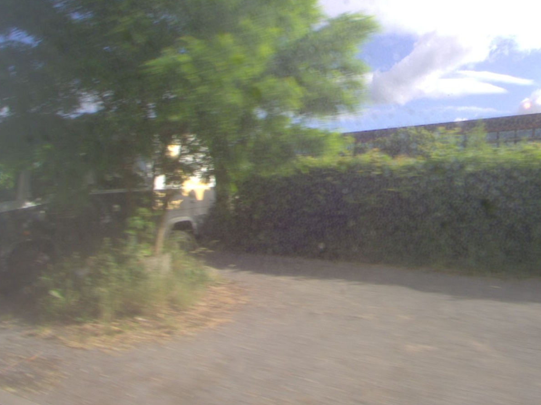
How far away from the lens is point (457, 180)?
27.3 feet

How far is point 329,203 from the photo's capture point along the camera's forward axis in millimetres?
10085

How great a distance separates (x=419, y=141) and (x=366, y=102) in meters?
25.0

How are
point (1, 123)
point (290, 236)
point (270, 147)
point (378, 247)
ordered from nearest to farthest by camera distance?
point (1, 123), point (270, 147), point (378, 247), point (290, 236)

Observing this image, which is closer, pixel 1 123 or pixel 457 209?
pixel 1 123

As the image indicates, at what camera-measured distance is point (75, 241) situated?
7066mm

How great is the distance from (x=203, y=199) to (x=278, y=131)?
4071 mm

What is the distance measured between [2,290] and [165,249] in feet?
9.67

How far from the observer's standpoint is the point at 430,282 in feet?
21.9

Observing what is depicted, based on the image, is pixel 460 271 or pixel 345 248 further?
pixel 345 248

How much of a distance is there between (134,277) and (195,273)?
993 mm

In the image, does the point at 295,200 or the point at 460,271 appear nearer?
the point at 460,271

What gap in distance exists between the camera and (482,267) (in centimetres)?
766

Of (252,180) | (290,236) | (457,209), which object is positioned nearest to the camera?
(457,209)

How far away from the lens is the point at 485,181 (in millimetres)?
8219

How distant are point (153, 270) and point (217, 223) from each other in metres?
4.99

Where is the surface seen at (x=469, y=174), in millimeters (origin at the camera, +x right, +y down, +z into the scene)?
(3854, -528, 8327)

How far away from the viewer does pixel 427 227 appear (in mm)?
8657

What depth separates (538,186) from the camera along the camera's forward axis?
7.57 meters

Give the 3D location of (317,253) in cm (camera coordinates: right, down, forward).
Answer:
(107, 109, 991)

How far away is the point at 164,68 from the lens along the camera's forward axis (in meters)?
4.17

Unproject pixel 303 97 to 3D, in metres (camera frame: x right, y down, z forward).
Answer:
(0.44, -1.31, 5.75)

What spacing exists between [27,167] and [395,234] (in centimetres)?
672
